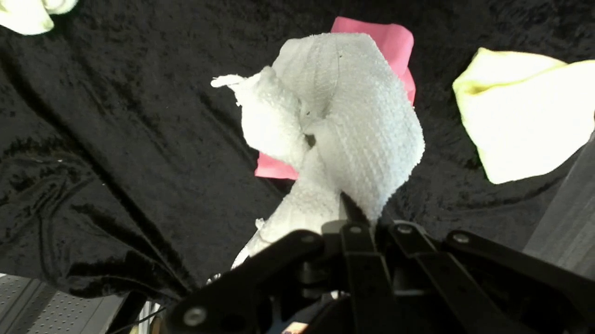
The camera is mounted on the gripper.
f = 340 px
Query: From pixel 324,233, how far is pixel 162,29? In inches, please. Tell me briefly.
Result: The segment joining pixel 324,233 and pixel 162,29 has a length of 15.5 in.
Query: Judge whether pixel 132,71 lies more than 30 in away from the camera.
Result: No.
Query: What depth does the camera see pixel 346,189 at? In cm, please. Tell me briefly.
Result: The distance between the lens and pixel 346,189 is 15.8 cm.
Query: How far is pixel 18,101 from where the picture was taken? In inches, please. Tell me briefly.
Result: Relative to the camera, pixel 18,101 sits at a depth of 17.7 in.
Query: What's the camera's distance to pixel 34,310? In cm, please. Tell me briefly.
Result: Seen from the camera, pixel 34,310 lies at a depth of 115.5 cm.
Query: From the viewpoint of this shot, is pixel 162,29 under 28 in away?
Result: Yes.
